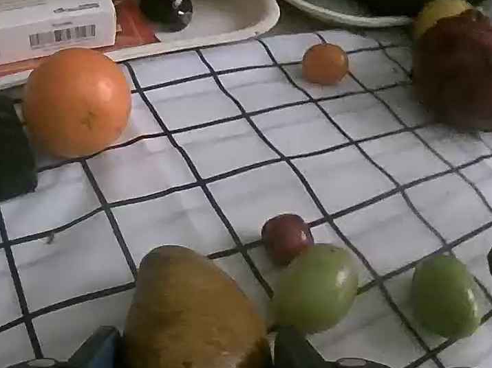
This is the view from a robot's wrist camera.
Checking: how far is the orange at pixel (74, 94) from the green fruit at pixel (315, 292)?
0.119 meters
